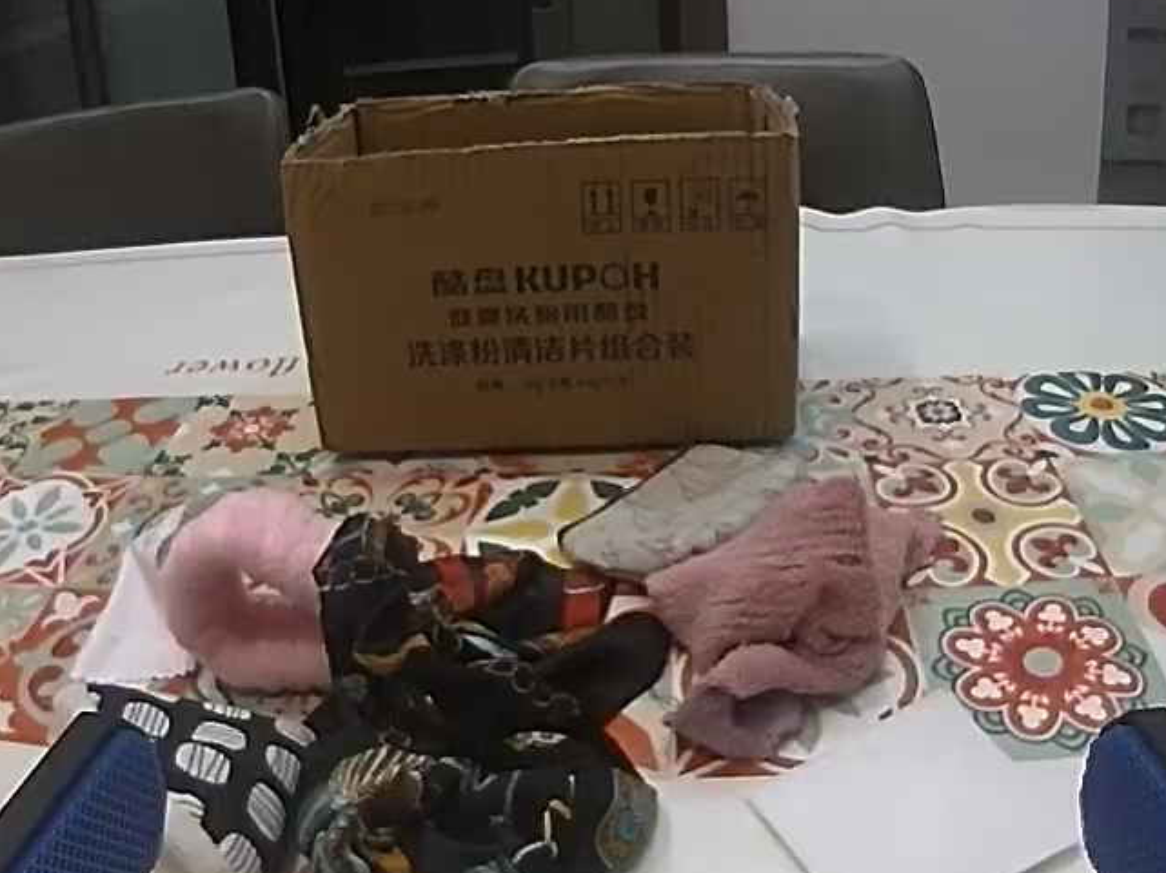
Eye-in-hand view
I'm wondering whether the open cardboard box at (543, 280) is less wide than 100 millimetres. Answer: no
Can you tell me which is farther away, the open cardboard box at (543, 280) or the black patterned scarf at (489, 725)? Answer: the open cardboard box
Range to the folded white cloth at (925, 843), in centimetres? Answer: ~30.9 centimetres
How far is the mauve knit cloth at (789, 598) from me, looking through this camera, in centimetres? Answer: ~36.7 centimetres
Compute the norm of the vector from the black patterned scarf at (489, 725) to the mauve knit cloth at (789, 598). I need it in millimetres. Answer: ~109 millimetres
